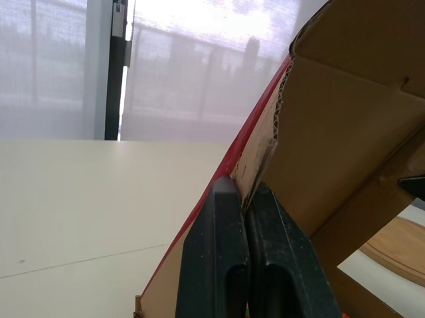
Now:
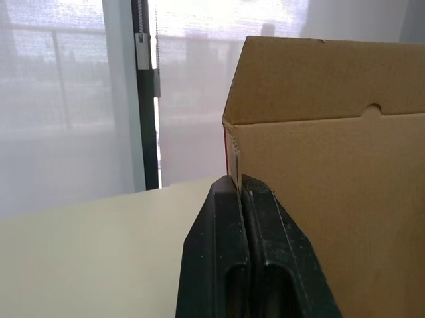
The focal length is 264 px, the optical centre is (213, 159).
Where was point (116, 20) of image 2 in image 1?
out of view
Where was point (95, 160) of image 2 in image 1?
[57, 114]
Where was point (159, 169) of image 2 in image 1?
[118, 135]
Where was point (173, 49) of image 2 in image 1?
[148, 25]
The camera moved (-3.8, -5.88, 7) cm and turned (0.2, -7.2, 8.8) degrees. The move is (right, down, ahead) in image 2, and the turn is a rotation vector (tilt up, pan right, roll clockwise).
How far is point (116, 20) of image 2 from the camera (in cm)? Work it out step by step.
In image 1: out of view, so can't triangulate
Depth ≈ 55.8 cm
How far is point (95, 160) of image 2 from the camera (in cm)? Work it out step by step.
In image 1: (57, 114)
Lens distortion: small
Corrected for the turn = (57, 114) rotated by (-0.2, 7.2, -8.8) degrees = (94, 138)
Parallax in y = 138 - 160 = -22 px
Pixels from centre = 138 - 159 = -21 px
Depth = (focal length * move down - pixels from centre * move ahead) / parallax = (264 * (-5.88) - (-21) * 7) / (-22) = (-1552.32 - (-147)) / (-22) = -1405.32 / (-22) = 63.9 cm
